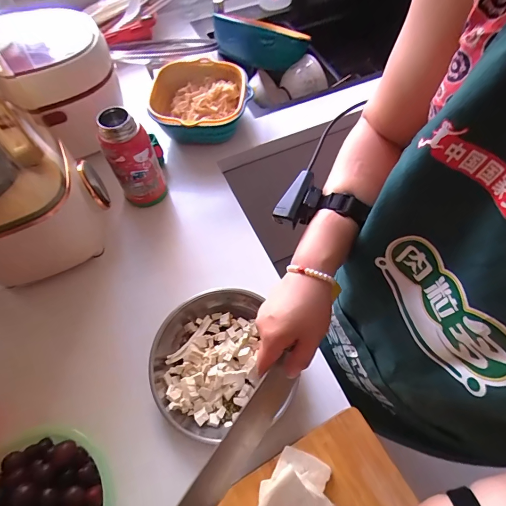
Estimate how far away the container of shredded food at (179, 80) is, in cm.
74.6
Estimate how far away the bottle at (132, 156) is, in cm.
59.1
